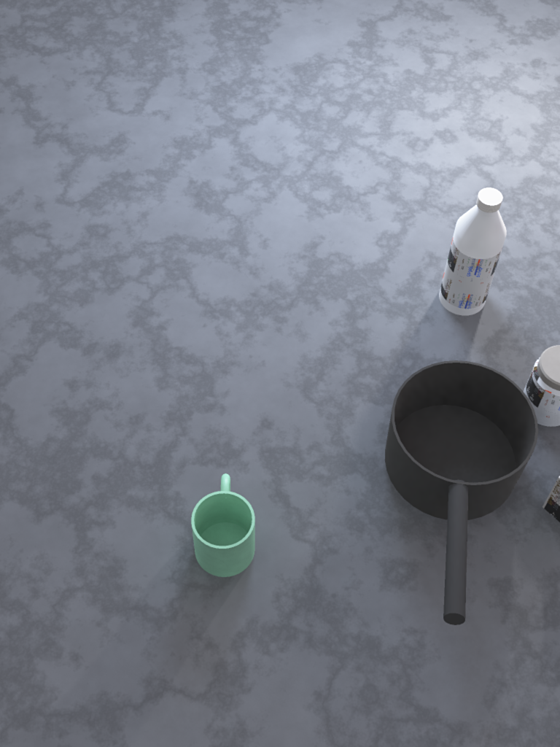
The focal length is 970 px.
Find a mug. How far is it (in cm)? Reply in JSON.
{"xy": [224, 528], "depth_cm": 113.7}
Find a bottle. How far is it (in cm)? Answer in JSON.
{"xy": [474, 255], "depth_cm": 123.1}
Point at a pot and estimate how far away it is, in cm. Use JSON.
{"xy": [459, 443], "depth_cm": 121.0}
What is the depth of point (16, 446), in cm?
119.8
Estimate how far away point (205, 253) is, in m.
1.385
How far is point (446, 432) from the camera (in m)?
1.218
